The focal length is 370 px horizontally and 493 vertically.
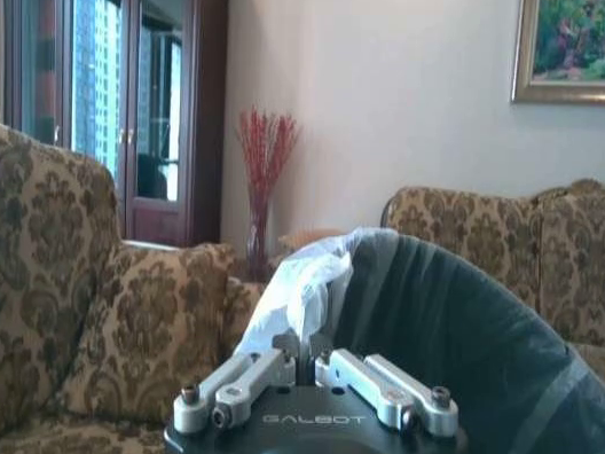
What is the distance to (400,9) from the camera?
2337 millimetres

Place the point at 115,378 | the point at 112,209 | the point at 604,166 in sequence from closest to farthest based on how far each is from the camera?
the point at 115,378 < the point at 112,209 < the point at 604,166

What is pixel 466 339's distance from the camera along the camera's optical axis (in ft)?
0.982

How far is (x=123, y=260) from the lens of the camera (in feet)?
3.703

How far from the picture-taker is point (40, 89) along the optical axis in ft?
8.386

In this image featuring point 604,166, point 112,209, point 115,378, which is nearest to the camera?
point 115,378

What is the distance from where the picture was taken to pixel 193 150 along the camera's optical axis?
2.249m

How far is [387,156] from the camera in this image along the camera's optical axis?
7.856 feet

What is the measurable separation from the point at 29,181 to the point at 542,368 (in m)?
1.162

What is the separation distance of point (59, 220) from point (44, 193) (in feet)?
0.230

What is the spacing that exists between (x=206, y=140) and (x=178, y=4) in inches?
25.34

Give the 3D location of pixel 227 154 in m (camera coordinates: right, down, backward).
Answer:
(-0.537, -0.393, -2.625)

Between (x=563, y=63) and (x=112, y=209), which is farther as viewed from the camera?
(x=563, y=63)

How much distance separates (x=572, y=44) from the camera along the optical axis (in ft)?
7.026

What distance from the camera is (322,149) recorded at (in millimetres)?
2482

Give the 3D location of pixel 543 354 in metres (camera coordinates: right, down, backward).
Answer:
(0.175, 0.070, -0.281)

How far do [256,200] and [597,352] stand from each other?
1.819 metres

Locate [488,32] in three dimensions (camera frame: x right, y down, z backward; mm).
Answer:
(1097, -864, -2238)

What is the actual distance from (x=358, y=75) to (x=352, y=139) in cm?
31.0

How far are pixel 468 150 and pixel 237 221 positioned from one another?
60.19 inches

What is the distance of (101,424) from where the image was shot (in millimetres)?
899

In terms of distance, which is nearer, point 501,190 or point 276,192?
point 501,190

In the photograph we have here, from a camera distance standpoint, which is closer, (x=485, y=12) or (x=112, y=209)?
(x=112, y=209)
